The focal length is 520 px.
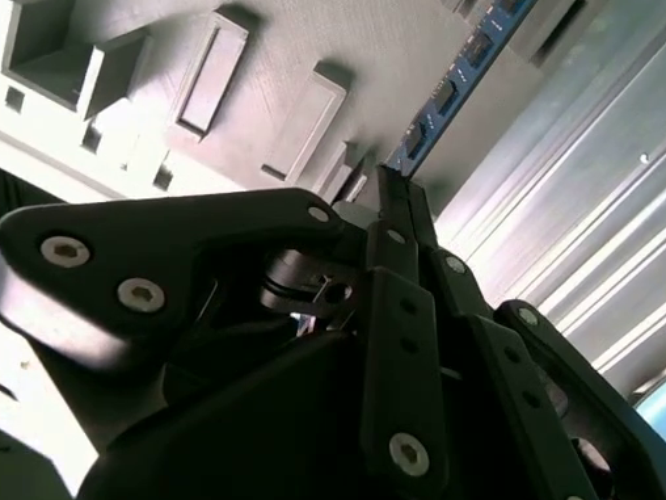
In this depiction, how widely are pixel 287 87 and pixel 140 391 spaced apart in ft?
0.609

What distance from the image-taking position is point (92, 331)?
6.9 cm

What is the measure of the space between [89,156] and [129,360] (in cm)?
23.4

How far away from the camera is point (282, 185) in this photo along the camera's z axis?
0.254 meters

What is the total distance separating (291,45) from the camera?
22.5cm

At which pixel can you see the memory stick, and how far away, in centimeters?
(471,59), 15.7 centimeters

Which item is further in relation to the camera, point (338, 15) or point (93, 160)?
point (93, 160)

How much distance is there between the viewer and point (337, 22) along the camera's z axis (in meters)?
0.218

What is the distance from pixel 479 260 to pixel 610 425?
0.186 meters

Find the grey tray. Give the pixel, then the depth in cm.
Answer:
(332, 8), 21.5 cm

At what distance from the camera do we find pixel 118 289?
0.244 ft

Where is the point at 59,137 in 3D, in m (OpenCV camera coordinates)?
(-0.140, -0.058, 0.269)

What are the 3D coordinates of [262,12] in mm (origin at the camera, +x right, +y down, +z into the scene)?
(-30, -101, 219)

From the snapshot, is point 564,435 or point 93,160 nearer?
point 564,435

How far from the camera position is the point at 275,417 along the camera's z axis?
72 mm

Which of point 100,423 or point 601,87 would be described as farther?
point 601,87

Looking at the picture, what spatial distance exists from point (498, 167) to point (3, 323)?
0.224 metres

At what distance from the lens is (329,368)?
3.30 inches

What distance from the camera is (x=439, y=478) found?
0.218ft
